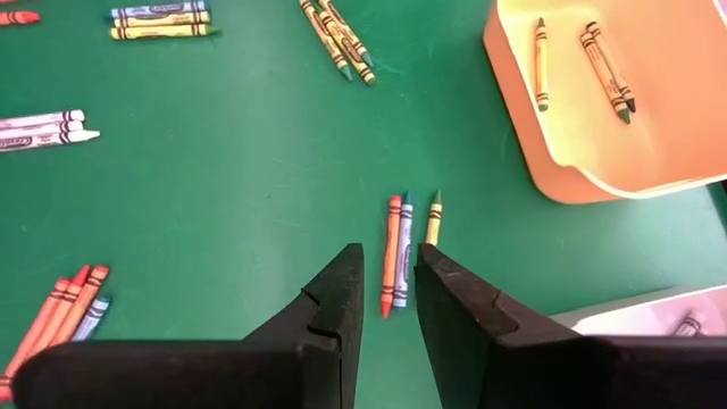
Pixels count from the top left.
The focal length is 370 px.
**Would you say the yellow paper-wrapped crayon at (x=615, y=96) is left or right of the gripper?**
right

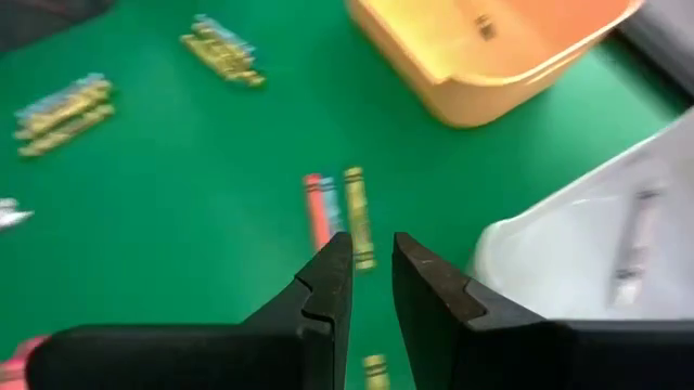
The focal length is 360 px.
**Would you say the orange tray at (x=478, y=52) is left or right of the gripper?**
right

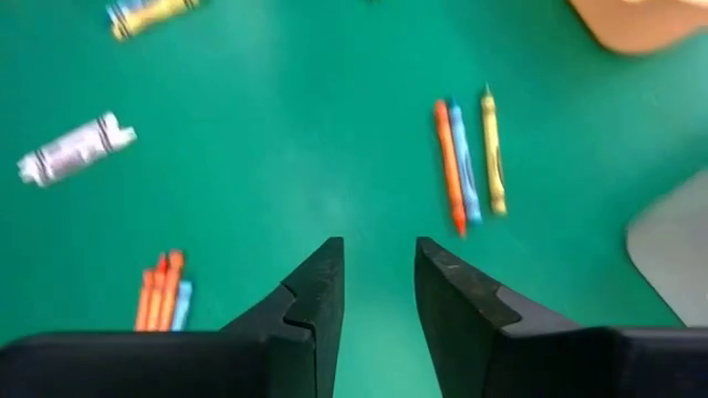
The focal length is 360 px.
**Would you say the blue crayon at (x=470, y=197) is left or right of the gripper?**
right

